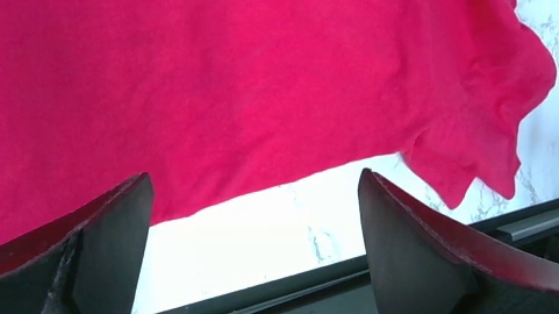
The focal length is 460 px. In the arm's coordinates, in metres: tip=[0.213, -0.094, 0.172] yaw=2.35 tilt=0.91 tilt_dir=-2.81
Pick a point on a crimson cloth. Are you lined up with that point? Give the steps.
Crimson cloth: pixel (229, 20)
Spot straight below the gripper: (131, 133)
Gap right in the image ≈ 0.068 m
Gap up in the image ≈ 0.075 m
Image right, in the arm's axes = (cos(yaw), sin(yaw)) = (cos(2.35), sin(2.35)) = (-0.703, 0.711)
Image up, in the arm's axes = (-sin(yaw), cos(yaw)) = (-0.711, -0.703)
Move = gap right × image right + gap up × image up = 0.068 × (-0.703, 0.711) + 0.075 × (-0.711, -0.703) = (-0.101, -0.004) m
Goal = tip + move = (0.213, -0.094) + (-0.101, -0.004) = (0.112, -0.098) m
Length of the move = √((-0.101)² + (-0.004)²) = 0.101 m
Lined up (within 0.02 m)? 0.101 ≥ 0.02, so no
